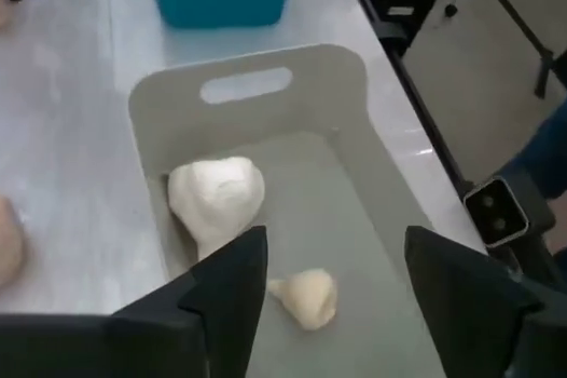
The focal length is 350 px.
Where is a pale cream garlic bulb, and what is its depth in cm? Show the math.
Position in the image: (304, 292)
Opposite edges: (292, 275), (332, 318)
Apparent span = √((332 − 292)² + (318 − 275)²) = 59 px
Real span ≈ 3.4 cm
Distance = focal length × real span / apparent span = 350 × 3.4 / 59 = 20.2 cm
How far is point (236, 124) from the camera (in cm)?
23.8
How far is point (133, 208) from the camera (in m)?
0.23
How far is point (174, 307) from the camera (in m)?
0.06
